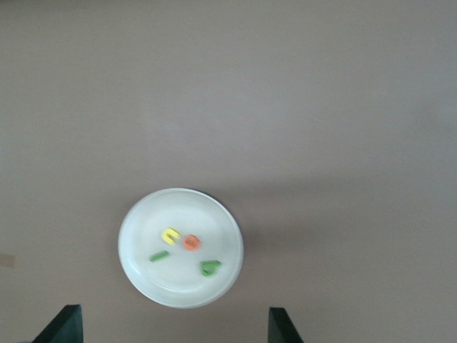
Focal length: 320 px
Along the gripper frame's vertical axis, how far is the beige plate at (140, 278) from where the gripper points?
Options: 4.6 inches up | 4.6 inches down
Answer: 4.6 inches down
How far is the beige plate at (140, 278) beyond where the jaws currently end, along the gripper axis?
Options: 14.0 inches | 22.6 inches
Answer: 14.0 inches
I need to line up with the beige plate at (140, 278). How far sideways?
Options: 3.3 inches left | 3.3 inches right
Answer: 3.3 inches left
